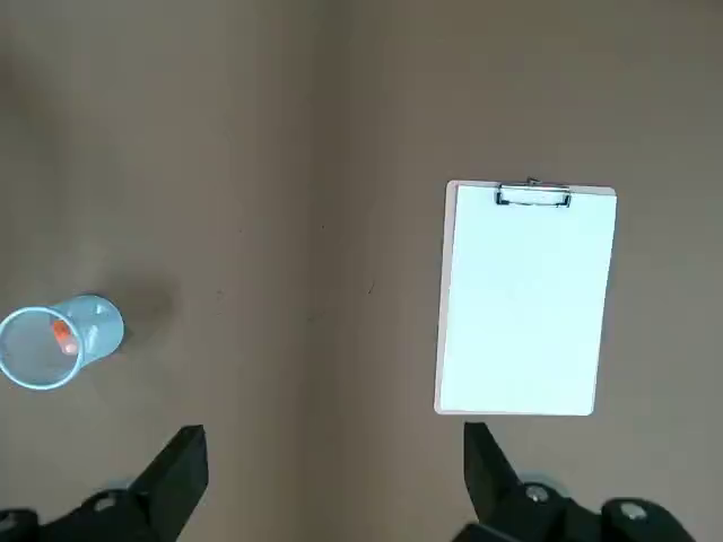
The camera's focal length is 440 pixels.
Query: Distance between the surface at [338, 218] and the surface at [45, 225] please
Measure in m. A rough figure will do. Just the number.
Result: 0.36
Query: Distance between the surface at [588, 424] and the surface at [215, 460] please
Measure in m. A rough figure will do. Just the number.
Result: 0.51
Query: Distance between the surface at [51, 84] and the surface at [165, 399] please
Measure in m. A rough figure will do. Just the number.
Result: 0.41
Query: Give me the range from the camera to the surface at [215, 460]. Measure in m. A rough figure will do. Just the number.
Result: 0.58
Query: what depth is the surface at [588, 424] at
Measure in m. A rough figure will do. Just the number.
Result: 0.60
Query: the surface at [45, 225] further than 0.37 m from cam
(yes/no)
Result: yes
